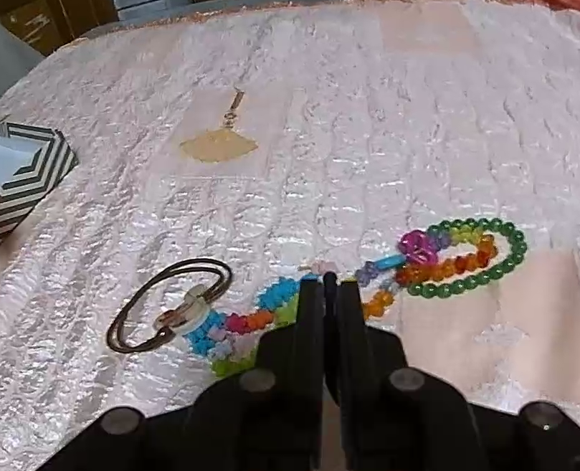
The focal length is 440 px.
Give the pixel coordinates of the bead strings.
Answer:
(439, 252)

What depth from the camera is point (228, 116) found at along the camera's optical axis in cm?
36.9

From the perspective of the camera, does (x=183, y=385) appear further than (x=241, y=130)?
No

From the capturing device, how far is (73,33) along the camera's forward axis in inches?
44.48

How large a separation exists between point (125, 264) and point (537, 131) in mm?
299

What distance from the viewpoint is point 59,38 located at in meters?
1.14

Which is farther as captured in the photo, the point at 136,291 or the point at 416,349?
the point at 136,291

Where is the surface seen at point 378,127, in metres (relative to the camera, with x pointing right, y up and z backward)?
(0.066, 0.079, -0.314)

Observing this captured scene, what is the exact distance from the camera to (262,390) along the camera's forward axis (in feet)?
0.27

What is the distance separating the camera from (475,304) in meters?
0.20

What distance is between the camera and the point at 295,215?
0.27m

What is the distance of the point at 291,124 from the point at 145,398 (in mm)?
233

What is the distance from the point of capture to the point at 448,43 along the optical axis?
0.39 m

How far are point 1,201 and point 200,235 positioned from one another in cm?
18.5

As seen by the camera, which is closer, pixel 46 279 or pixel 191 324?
pixel 191 324

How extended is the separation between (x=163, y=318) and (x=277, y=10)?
18.53 inches

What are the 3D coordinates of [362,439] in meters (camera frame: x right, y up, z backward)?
(0.012, -0.038, -0.074)

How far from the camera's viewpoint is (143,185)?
32.7cm
